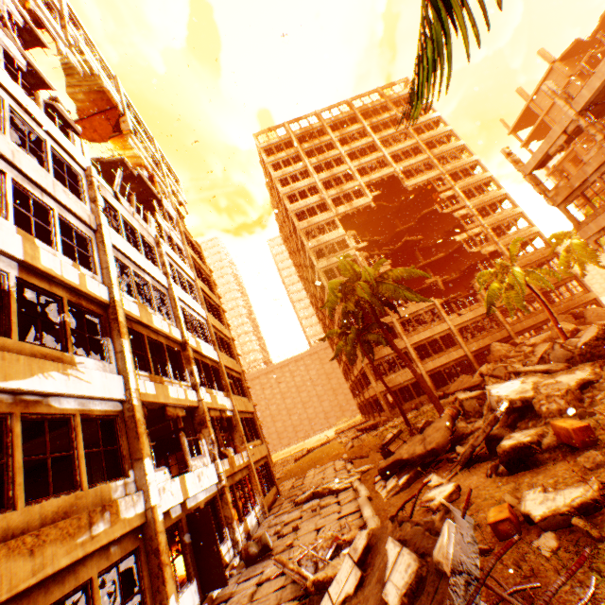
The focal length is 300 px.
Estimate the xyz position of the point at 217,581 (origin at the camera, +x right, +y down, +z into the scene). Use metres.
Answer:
(-2.33, 7.69, 8.33)

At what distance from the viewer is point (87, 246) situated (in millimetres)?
10070

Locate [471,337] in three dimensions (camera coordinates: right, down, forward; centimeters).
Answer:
(2127, 435, 3812)

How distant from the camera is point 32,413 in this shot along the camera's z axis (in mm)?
5656

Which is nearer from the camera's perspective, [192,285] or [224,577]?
[224,577]

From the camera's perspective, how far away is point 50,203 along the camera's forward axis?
28.6 ft

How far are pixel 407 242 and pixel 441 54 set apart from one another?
1470 inches

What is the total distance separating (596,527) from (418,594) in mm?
2672

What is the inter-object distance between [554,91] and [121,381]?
27.9m

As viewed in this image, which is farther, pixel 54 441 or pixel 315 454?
pixel 315 454

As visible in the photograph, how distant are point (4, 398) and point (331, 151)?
144ft

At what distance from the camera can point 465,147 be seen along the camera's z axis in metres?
40.0

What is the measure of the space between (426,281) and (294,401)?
160 feet

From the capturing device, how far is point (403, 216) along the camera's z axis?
4512cm

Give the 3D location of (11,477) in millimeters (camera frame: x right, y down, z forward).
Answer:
(-4722, 2849, 4914)

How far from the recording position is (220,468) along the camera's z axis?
12133 millimetres

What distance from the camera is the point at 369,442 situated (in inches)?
970

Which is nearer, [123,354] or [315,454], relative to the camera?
[123,354]

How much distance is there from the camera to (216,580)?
8352 mm

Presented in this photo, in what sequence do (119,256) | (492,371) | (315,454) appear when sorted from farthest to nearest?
(315,454) → (492,371) → (119,256)

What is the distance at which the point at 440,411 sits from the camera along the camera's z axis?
17109 mm

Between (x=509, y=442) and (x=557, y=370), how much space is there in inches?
216

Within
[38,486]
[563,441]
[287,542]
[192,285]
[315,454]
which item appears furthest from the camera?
[315,454]
